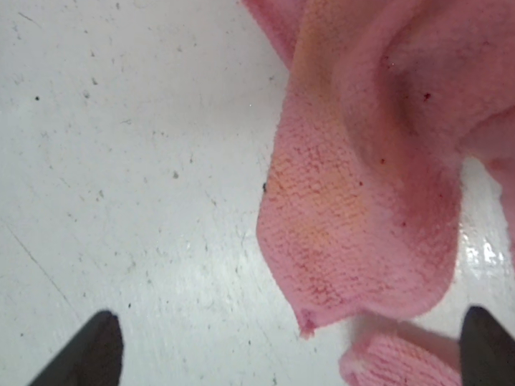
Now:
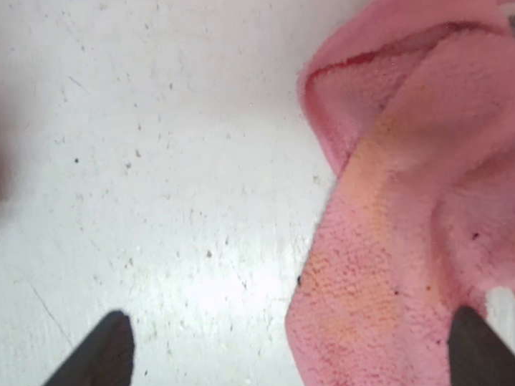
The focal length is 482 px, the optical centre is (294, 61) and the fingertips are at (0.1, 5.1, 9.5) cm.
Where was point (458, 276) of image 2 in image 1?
[415, 148]
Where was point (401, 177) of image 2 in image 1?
[347, 49]
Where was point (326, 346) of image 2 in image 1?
[299, 252]
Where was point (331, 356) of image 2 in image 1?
[306, 262]
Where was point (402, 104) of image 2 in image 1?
out of view
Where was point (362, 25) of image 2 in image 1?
out of view
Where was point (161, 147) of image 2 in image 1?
[116, 71]
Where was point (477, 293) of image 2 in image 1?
[442, 168]
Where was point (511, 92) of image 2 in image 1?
out of view
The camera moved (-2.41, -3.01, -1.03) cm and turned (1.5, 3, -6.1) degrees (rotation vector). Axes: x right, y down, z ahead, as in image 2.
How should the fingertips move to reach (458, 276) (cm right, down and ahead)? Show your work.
In image 1: (415, 148)
Lens distortion: small, but non-square pixels can throw off triangulation
Estimated depth ~ 13.9 cm
Right of the camera ~ 4.7 cm
Down from the camera ~ 5.8 cm
Offset = (right, down, depth) - fingertips = (4.7, 5.8, 13.9) - (0.1, 5.1, 9.5) = (4.6, 0.7, 4.4) cm
Between the fingers? no
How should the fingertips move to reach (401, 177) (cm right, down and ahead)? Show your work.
In image 1: (347, 49)
Lens distortion: small, but non-square pixels can throw off triangulation
Estimated depth ~ 14.0 cm
Right of the camera ~ 3.1 cm
Down from the camera ~ 3.1 cm
Offset = (right, down, depth) - fingertips = (3.1, 3.1, 14.0) - (0.1, 5.1, 9.5) = (3.0, -2.0, 4.5) cm
Between the fingers? no
